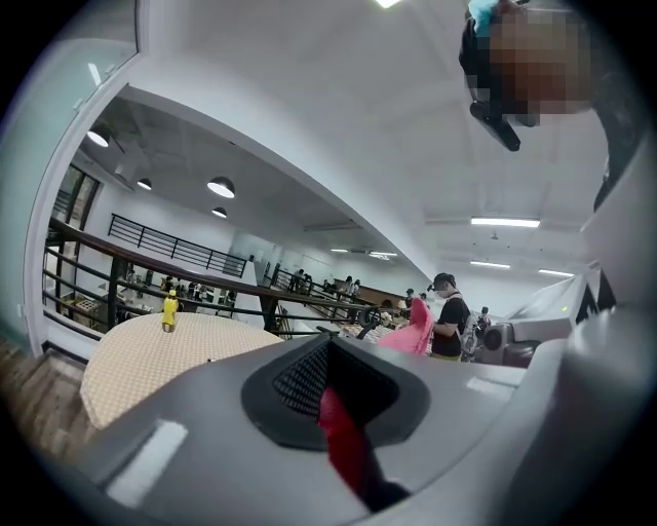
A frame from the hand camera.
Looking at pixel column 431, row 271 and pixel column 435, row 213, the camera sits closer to pixel column 435, row 213.
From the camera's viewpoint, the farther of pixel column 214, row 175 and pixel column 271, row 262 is pixel column 271, row 262.
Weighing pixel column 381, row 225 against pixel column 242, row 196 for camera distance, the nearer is pixel column 381, row 225.
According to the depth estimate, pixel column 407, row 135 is 1.84 meters from the camera.
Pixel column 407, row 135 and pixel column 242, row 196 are 5.80 meters apart.
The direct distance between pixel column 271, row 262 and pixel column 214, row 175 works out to 4.35 meters.
